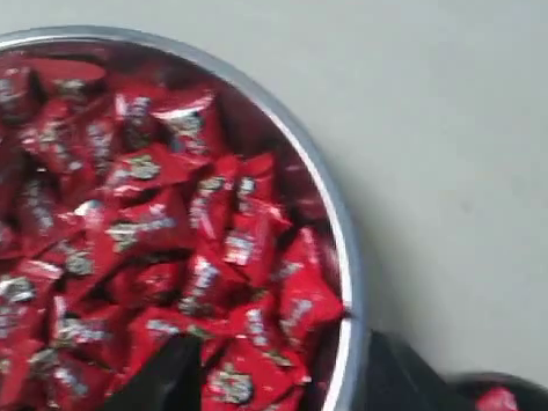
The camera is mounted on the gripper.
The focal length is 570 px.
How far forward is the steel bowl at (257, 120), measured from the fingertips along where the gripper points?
144mm.
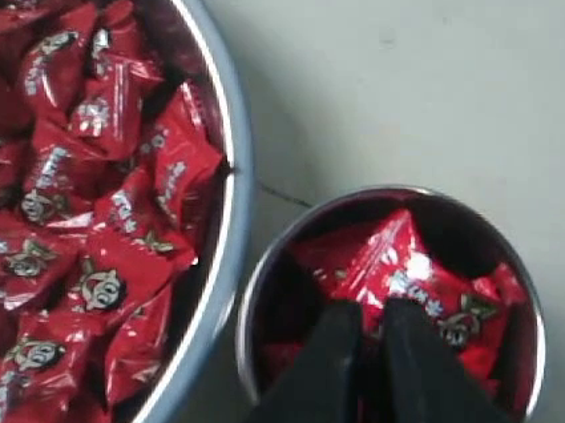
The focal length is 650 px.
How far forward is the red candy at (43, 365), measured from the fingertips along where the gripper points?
52mm.
